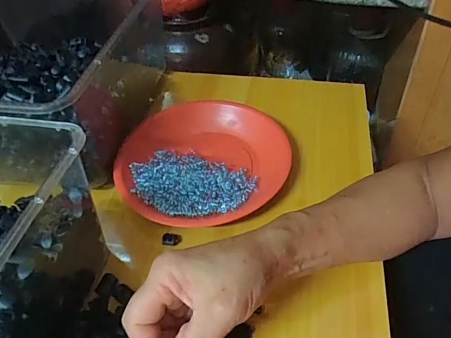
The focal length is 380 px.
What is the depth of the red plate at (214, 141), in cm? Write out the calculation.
Endpoints: (113, 166), (291, 166)
Physical size ~ 20.9 cm
Apparent size = 291 - 113 = 178 px
Depth = focal length * physical size / apparent size = 380 * 20.9 / 178 = 44.6 cm
